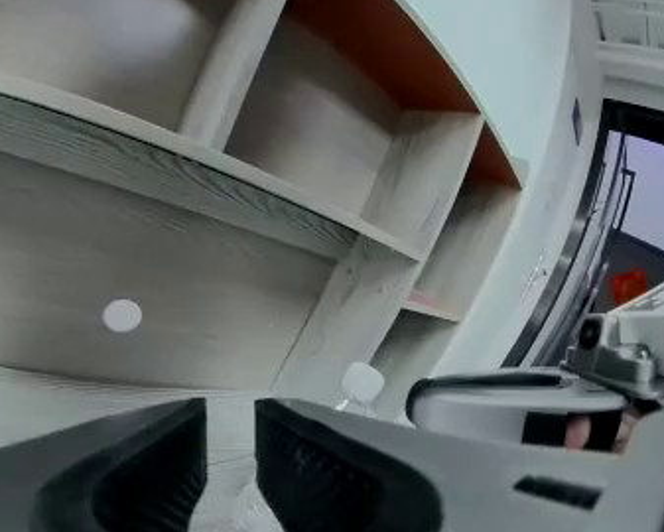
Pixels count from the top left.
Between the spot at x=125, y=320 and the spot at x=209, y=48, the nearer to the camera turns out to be the spot at x=209, y=48.
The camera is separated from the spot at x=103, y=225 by 252 millimetres.
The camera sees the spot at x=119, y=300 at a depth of 296 millimetres.
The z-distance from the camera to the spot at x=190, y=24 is 231 millimetres.
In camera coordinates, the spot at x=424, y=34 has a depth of 268 millimetres.
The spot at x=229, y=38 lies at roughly 208 millimetres from the camera.
